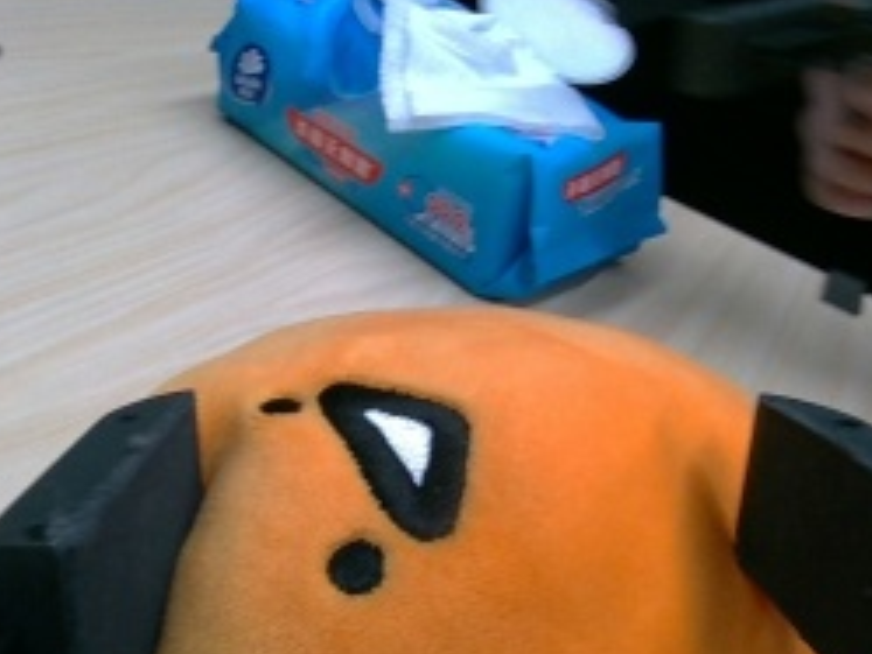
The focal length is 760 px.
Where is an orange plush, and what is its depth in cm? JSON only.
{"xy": [474, 631], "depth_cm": 8.0}
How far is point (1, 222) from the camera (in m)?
0.277
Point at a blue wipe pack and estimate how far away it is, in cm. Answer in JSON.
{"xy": [523, 208], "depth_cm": 29.2}
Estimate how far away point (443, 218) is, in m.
0.309
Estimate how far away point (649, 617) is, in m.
0.085
